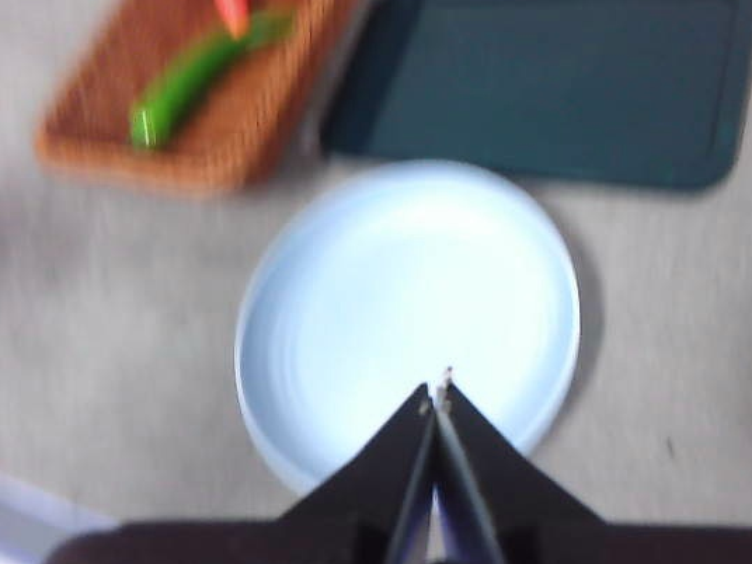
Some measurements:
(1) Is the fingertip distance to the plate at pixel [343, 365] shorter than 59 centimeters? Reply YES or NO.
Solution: YES
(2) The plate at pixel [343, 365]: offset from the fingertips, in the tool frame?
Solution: left: 5.6 centimeters, down: 11.2 centimeters, forward: 22.6 centimeters
